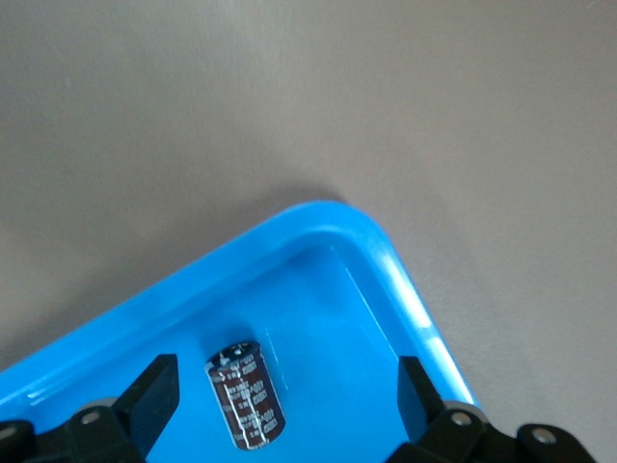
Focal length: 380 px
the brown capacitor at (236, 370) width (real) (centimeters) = 2.7
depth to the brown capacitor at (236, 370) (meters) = 0.180
